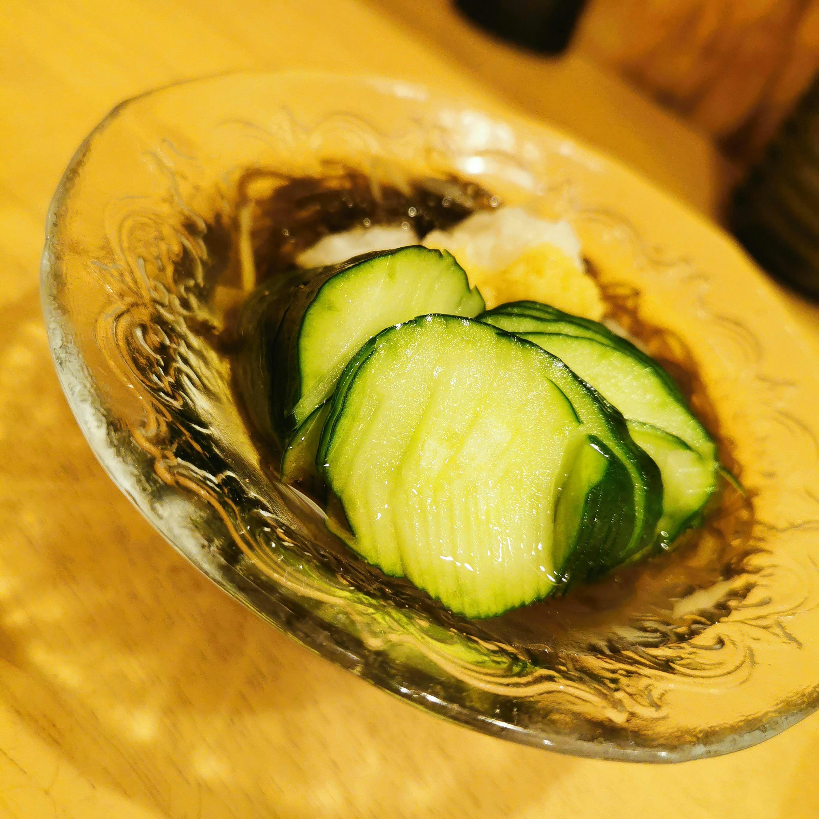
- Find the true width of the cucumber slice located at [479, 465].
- Approximately 3.7 cm
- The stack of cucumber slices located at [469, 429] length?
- Approximately 5.5 cm
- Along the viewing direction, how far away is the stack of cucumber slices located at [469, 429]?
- Approximately 11.5 cm
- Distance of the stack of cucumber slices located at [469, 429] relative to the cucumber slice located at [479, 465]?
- Approximately 0.4 cm
